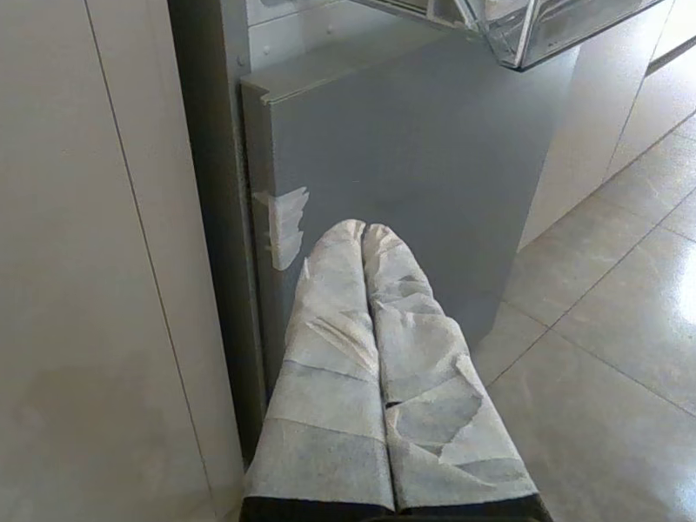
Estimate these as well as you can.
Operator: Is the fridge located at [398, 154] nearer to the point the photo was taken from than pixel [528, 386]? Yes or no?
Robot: yes
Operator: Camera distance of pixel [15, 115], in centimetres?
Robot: 44.7 cm
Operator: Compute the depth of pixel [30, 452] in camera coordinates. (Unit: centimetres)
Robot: 63.3 cm
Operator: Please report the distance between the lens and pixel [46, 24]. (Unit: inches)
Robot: 17.0 in
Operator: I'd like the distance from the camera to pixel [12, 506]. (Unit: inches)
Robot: 25.7 in
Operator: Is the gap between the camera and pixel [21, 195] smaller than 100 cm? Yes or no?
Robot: yes
